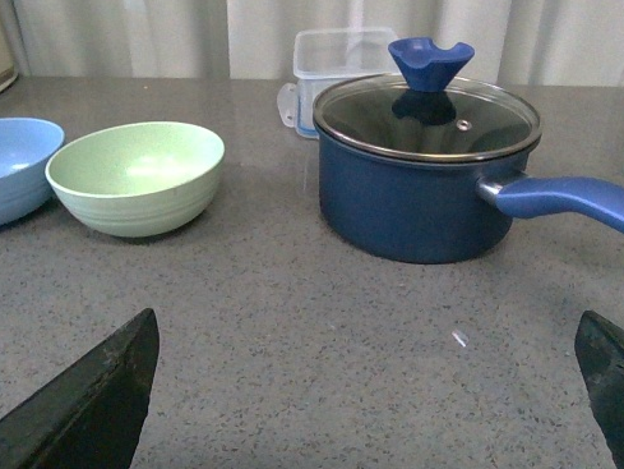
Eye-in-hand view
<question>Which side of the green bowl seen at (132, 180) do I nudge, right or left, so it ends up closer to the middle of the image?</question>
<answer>left</answer>
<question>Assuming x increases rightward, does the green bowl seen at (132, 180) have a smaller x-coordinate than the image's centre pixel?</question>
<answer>yes</answer>
